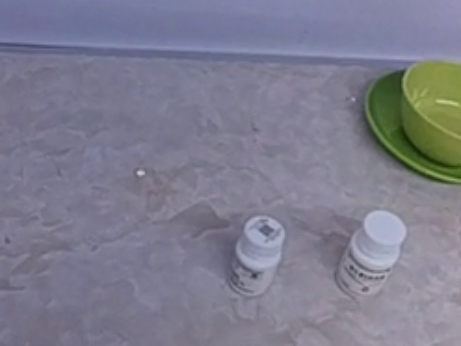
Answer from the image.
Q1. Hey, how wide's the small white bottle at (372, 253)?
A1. Best guess: 3.0 centimetres.

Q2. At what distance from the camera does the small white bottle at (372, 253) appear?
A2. 39.9 centimetres or so.

